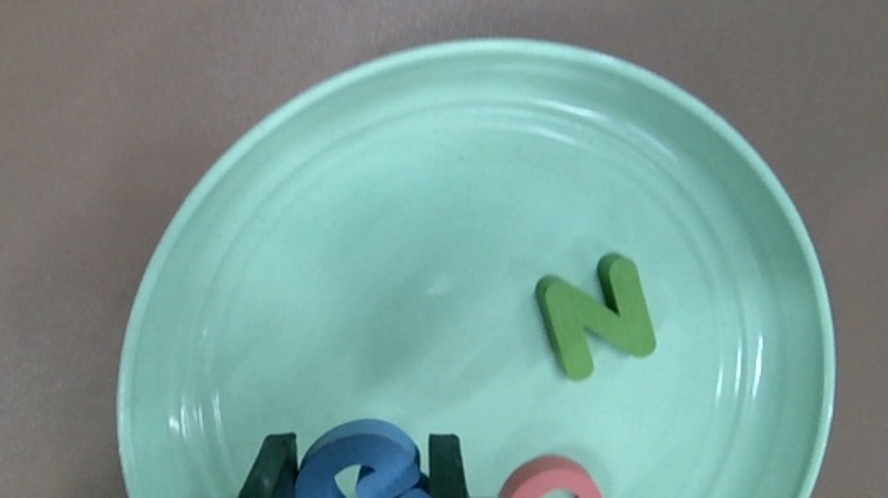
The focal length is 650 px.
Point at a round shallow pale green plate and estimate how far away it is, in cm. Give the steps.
Location: (345, 273)
Edges: (148, 271), (832, 343)
Size in the image = √((832 - 148)² + (343 - 271)²) = 688 px
Real size ≈ 18.6 cm
Depth = focal length × real size / size in the image = 650 × 18.6 / 688 = 17.6 cm
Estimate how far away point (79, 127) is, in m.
0.180
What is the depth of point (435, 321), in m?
0.195
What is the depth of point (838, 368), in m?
0.214
